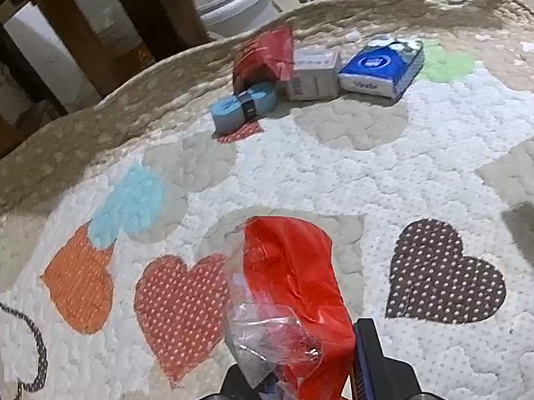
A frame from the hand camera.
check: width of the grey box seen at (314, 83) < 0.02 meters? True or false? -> false
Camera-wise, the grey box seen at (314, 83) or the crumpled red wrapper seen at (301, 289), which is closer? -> crumpled red wrapper
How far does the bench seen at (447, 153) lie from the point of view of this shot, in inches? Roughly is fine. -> 11
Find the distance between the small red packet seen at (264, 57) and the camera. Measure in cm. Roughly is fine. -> 30
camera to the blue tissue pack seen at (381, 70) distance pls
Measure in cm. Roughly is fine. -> 29
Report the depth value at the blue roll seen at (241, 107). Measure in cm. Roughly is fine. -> 32
